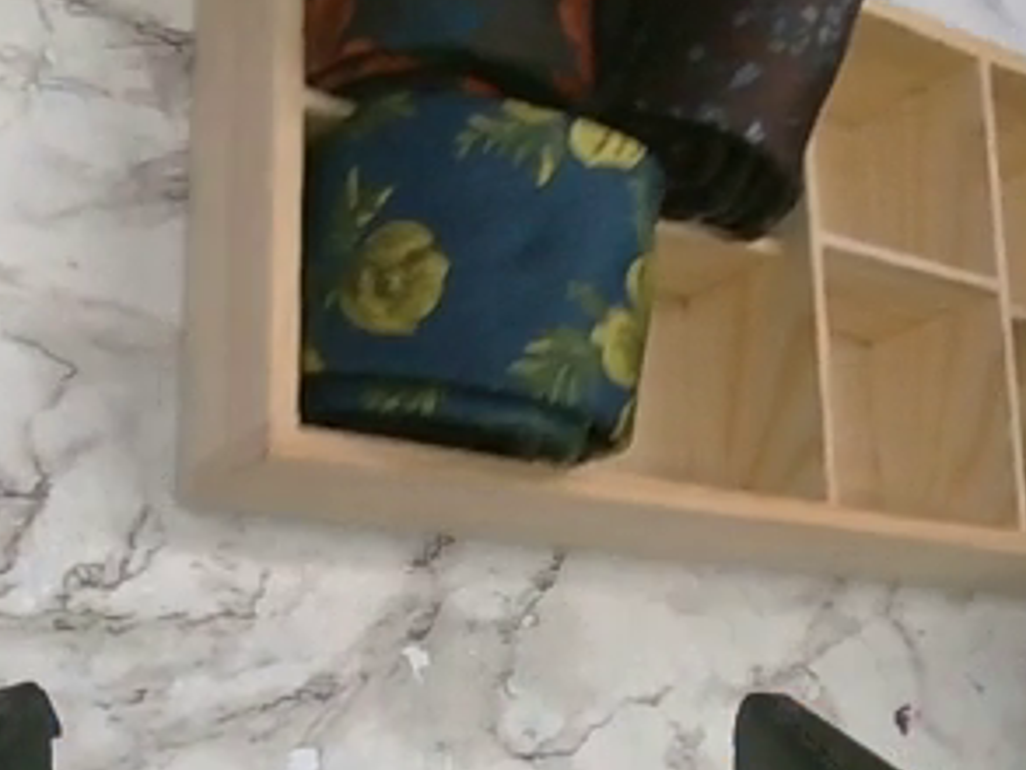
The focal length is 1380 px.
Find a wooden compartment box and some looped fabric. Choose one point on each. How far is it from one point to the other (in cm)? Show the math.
Wooden compartment box: pixel (866, 376), depth ~ 42.9 cm
Looped fabric: pixel (477, 225), depth ~ 27.2 cm
Offset in the image plane ~ 12.5 cm
Depth offset = 42.9 - 27.2 = 15.7 cm
Distance = sqrt(offset in the image plane**2 + depth offset**2) = sqrt(12.5**2 + 15.7**2) = 20.1 cm
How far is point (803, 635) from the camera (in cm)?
41.0
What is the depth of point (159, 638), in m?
0.312
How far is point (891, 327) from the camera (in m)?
0.419
